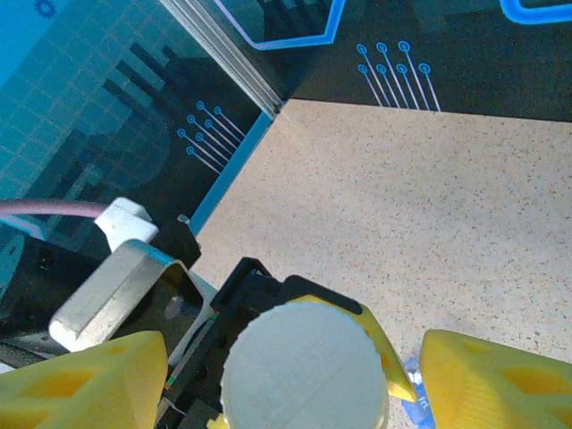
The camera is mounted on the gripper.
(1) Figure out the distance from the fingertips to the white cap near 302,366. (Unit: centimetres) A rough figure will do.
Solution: 1 cm from the fingertips.
